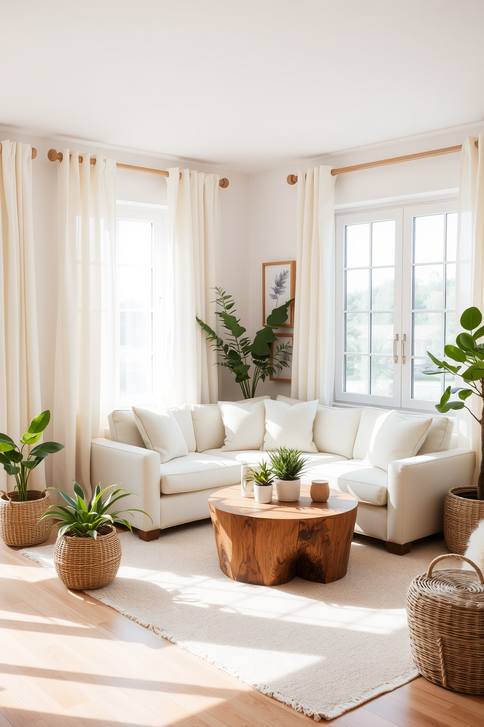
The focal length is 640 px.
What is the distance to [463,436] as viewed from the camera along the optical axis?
433 centimetres

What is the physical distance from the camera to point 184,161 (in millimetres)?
5461

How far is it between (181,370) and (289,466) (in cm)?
191

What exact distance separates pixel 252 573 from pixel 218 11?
2.73 meters

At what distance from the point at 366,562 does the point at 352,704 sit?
1498mm

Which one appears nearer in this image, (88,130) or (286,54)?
(286,54)

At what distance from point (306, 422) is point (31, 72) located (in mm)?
2962

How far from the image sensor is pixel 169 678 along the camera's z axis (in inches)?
98.0

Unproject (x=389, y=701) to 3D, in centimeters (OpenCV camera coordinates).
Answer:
(54, 124, 235)

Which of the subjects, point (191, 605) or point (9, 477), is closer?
point (191, 605)

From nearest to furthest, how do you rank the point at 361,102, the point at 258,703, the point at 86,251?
the point at 258,703, the point at 361,102, the point at 86,251

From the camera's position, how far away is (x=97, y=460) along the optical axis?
15.1 feet

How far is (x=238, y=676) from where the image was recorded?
2492 millimetres

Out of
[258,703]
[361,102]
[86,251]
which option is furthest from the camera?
[86,251]

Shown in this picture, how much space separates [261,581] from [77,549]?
99cm

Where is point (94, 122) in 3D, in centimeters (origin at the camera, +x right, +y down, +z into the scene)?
(-100, -163, 433)

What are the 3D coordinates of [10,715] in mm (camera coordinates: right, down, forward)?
(-813, 1235, 2244)

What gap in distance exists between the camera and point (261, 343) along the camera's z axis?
5.52 metres

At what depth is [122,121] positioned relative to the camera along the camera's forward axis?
169 inches

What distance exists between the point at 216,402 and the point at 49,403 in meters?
1.49

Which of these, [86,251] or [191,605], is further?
[86,251]

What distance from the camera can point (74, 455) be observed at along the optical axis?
4.68 m

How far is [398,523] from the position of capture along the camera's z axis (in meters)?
3.84
